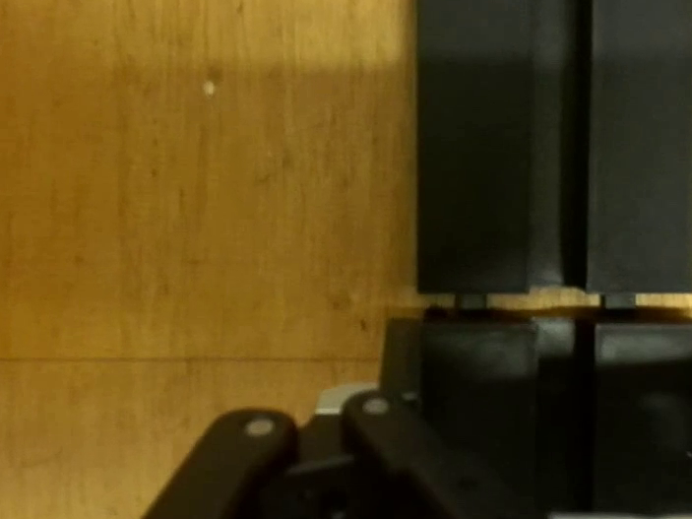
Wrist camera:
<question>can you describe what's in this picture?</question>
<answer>a wooden surface fills most of the view, with some large black, box-like objects along the right side. the dark fingers of a gripper reach in from the bottom, and there's a thin seam running across the wood.</answer>
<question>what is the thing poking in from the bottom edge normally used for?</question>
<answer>gripping and picking things up</answer>
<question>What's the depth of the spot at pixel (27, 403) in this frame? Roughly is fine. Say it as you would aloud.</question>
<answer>Seven inches</answer>
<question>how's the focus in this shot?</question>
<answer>it's a bit soft and blurry, especially around the bottom.</answer>
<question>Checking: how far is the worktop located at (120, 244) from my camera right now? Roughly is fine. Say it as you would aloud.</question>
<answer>Seven inches</answer>
